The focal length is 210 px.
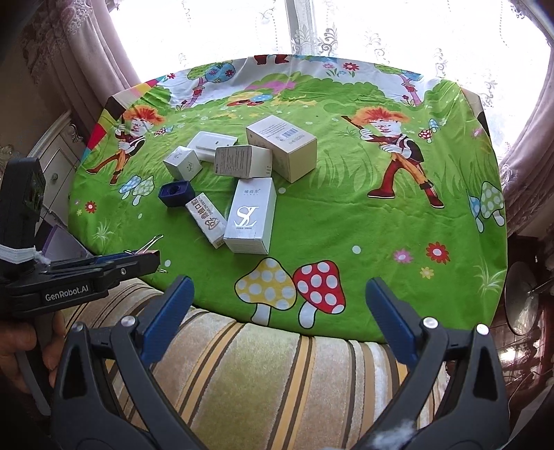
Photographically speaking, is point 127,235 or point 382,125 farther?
point 382,125

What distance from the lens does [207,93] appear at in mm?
523

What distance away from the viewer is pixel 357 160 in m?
0.297

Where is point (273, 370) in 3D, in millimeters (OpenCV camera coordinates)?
(-5, 114, 124)

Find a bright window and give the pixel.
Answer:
(311, 27)

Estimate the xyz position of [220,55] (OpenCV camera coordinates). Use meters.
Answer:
(-0.206, -0.548, 0.559)

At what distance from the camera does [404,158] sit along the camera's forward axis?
291 mm

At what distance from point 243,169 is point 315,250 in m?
0.125

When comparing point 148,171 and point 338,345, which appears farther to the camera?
point 148,171

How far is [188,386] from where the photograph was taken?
0.105 m

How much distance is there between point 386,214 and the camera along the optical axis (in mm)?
239

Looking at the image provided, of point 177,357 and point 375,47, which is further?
point 375,47

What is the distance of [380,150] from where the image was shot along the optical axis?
1.006ft

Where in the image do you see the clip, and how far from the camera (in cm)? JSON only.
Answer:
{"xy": [149, 244], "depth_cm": 25.7}

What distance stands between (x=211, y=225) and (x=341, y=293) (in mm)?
164

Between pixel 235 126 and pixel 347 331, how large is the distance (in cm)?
39.0

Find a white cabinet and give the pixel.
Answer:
(55, 155)

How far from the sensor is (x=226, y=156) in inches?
10.21

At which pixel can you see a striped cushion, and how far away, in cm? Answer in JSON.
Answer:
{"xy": [277, 373], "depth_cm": 12.2}

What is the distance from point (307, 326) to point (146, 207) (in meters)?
0.292

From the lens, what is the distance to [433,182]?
0.840ft
